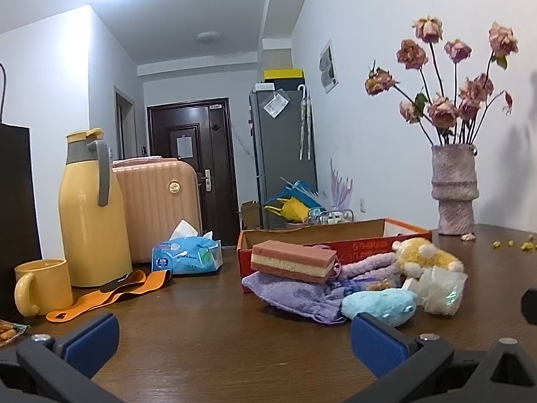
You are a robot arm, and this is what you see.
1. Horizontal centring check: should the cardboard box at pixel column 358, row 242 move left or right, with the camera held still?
Left.
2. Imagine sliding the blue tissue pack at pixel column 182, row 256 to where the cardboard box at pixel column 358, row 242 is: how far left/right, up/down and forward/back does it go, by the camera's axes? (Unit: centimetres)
Right 29.3 centimeters; up 3.2 centimeters; back 15.8 centimeters.
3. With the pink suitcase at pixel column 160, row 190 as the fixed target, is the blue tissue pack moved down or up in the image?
Up.
